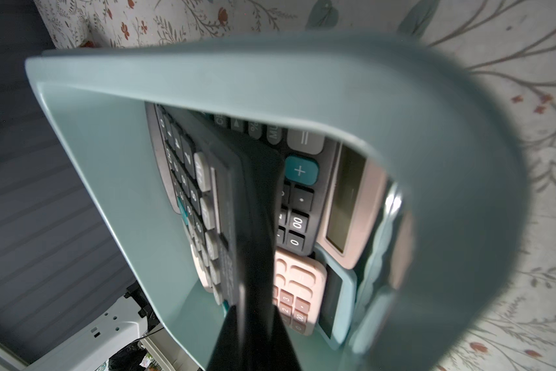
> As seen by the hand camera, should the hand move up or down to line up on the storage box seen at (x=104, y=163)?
Shift up, then it points at the storage box seen at (x=104, y=163).
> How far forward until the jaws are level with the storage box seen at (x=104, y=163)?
9.6cm from the fingertips.
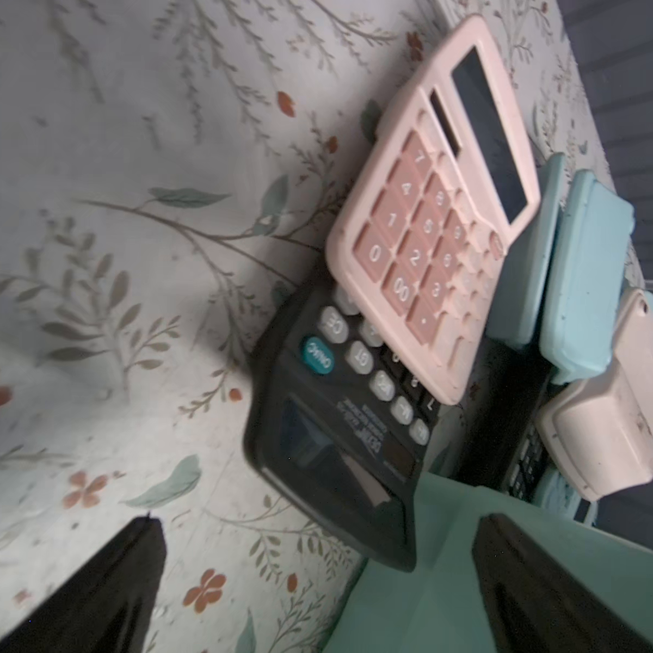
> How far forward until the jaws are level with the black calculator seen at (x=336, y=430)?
5.3cm from the fingertips.
